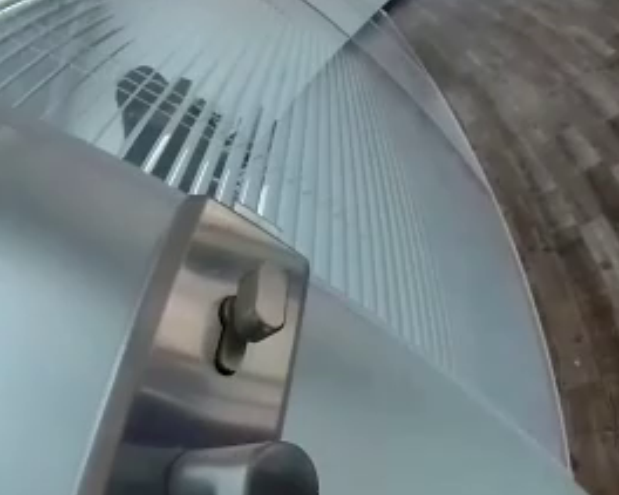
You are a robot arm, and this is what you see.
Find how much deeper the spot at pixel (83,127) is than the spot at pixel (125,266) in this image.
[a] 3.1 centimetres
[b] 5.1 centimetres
[b] 5.1 centimetres

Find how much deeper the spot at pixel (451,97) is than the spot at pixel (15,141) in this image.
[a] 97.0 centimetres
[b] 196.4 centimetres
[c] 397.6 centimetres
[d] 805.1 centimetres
[b] 196.4 centimetres

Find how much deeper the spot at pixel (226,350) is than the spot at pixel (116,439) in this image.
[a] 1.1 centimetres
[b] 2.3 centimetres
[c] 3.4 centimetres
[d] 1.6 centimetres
[c] 3.4 centimetres

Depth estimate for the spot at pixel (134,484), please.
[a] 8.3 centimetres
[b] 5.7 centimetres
[a] 8.3 centimetres

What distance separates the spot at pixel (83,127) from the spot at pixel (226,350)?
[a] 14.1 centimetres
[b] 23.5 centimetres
[b] 23.5 centimetres

